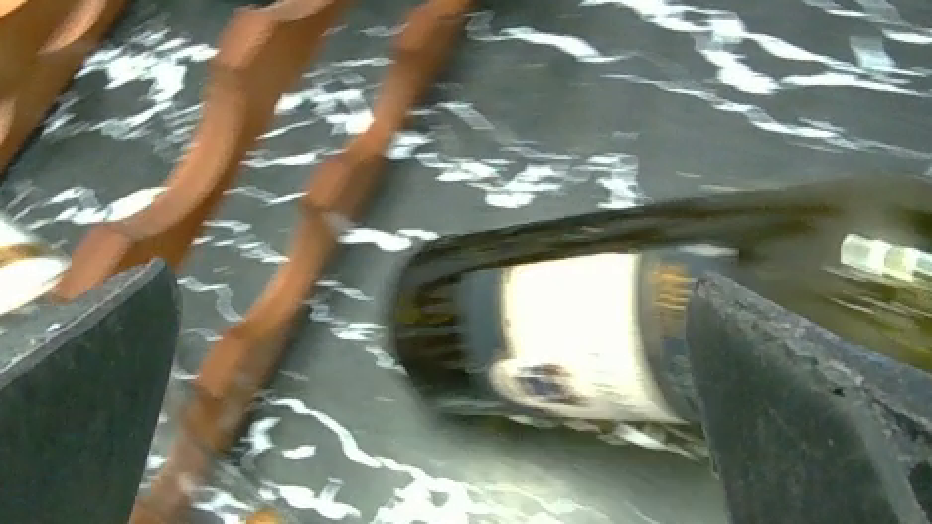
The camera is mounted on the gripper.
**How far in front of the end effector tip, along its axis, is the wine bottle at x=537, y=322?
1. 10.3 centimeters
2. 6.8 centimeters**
2

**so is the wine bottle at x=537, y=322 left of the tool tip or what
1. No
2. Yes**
1

